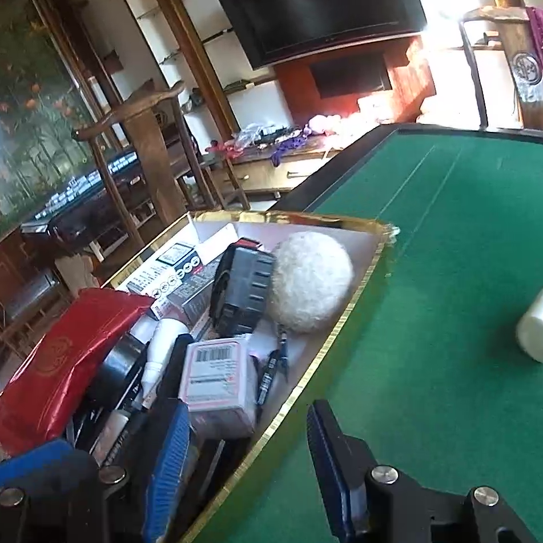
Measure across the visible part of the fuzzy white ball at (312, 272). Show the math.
Real size ≈ 6.9 cm
Opposite edges: (307, 333), (316, 232)
Apparent size = √((316 - 307)² + (333 - 232)²) = 101 px
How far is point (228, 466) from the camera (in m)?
0.188
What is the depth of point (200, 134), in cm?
271.5
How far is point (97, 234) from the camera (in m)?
1.455
